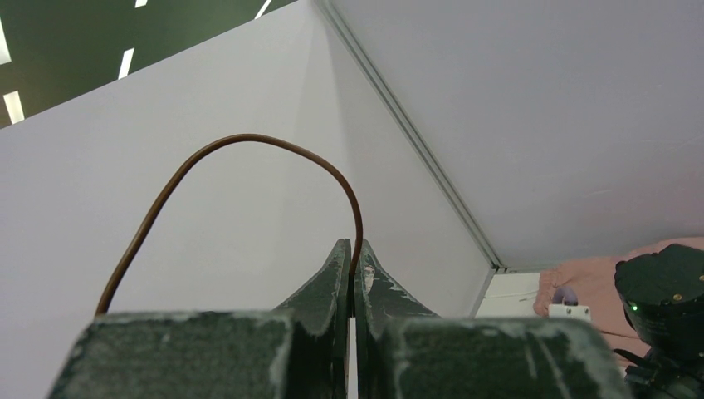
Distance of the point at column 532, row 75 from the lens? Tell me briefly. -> Looking through the camera, the point at column 532, row 75 is about 76.2 centimeters away.
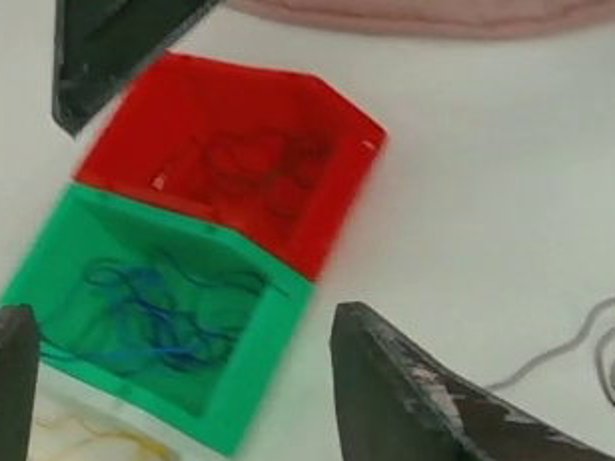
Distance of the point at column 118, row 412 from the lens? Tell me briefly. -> Looking through the camera, the point at column 118, row 412 is about 49.2 centimeters away.
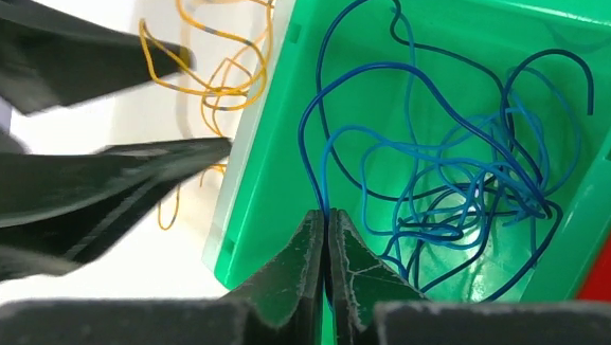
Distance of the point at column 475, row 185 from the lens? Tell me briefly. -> Looking through the camera, the point at column 475, row 185 is about 19.6 centimeters away.
